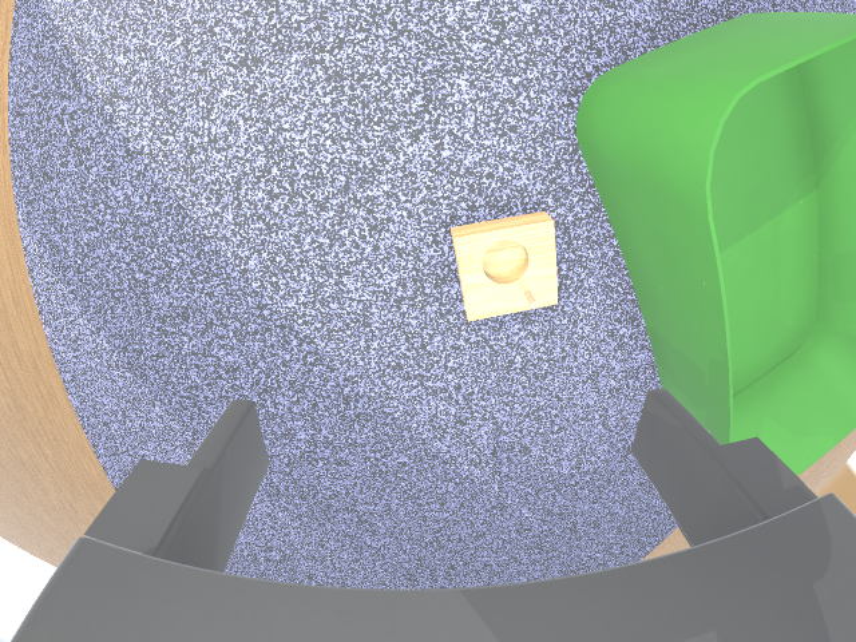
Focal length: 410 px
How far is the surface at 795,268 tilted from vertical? 90 deg
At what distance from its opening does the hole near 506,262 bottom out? 0.9 cm
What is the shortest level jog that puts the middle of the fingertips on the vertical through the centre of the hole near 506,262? 5.1 cm
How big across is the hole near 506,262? 3.0 cm
